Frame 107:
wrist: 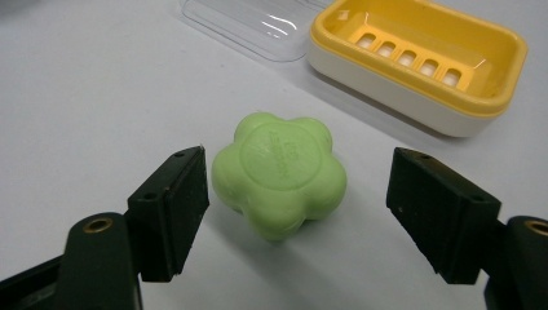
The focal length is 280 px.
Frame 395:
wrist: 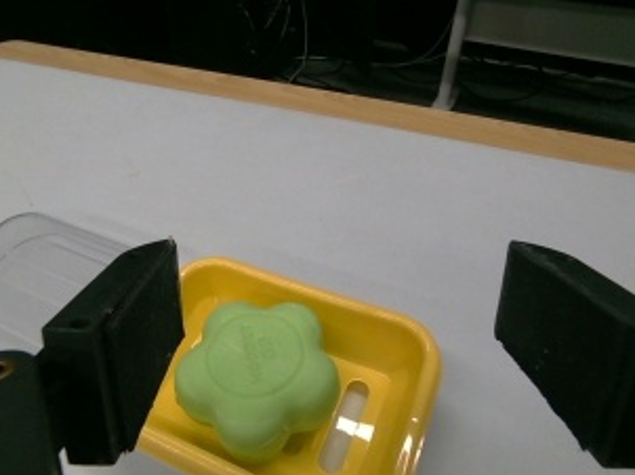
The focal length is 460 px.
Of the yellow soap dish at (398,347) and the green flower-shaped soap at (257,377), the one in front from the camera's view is the green flower-shaped soap.
